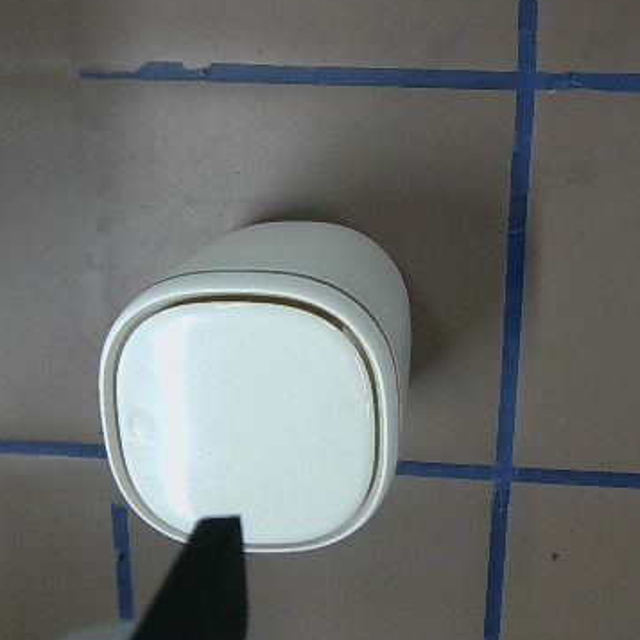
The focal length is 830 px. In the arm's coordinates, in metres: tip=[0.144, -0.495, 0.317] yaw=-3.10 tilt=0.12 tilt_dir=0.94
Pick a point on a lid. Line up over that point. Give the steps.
Lid: pixel (244, 397)
Going straight down, the gripper lands at: (494, 231)
Error right in the image ≈ -0.107 m
Error up in the image ≈ -0.048 m
Image right, in the arm's axes = (cos(yaw), sin(yaw)) = (cos(-3.10), sin(-3.10)) = (-0.999, -0.042)
Image up, in the arm's axes = (-sin(yaw), cos(yaw)) = (0.042, -0.999)
Move = error right × image right + error up × image up = -0.107 × (-0.999, -0.042) + (-0.048) × (0.042, -0.999) = (0.105, 0.052) m
Target = tip + move = (0.144, -0.495) + (0.105, 0.052) = (0.249, -0.443) m
Length of the move = √(0.105² + 0.052²) = 0.117 m
Lined up already (within 0.02 m)? 0.117 ≥ 0.02, so no
